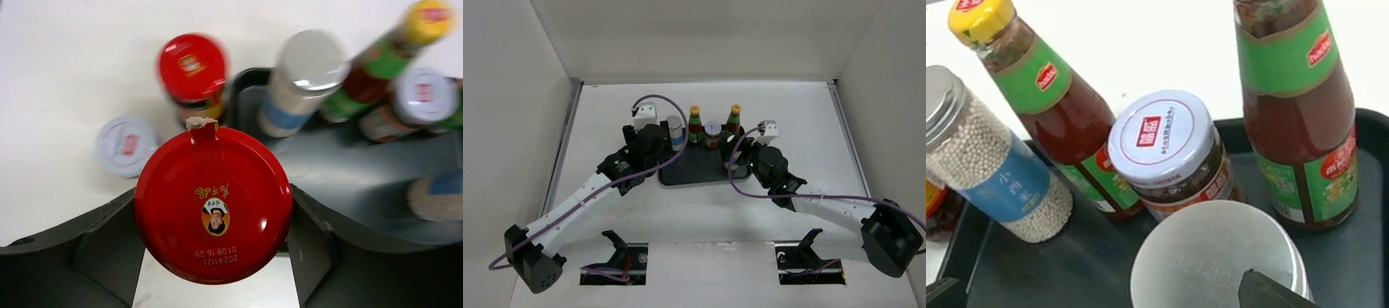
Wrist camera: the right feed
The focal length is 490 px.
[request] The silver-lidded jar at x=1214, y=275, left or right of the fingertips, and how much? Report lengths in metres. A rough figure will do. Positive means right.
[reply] 0.04
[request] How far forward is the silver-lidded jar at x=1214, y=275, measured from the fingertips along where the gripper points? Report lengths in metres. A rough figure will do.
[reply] 0.01
